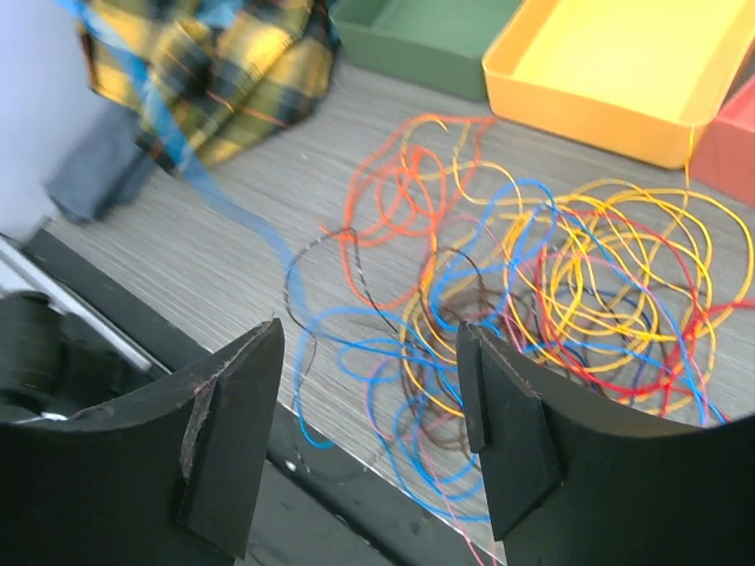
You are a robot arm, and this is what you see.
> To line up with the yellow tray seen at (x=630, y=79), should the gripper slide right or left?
right
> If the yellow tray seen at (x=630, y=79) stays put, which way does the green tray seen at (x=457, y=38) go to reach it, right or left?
right
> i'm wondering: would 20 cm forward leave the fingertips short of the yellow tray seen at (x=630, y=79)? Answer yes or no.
yes
